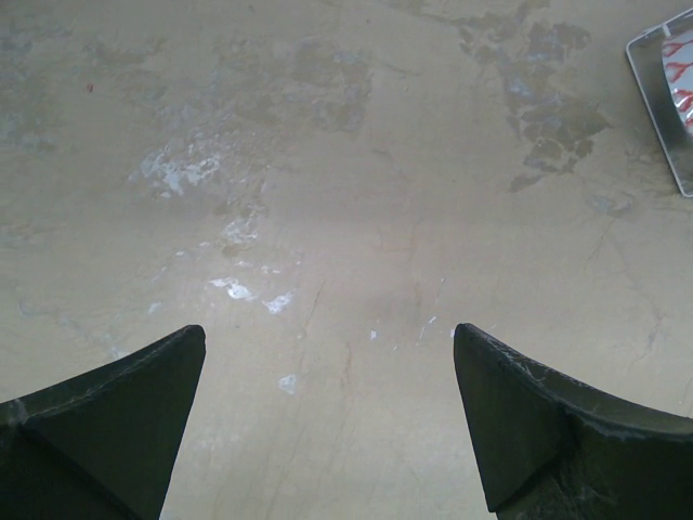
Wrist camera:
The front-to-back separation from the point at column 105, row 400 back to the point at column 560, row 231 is 0.299m.
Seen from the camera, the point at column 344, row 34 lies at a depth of 0.384m.
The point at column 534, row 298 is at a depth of 0.382m.
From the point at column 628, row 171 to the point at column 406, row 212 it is 0.216m.
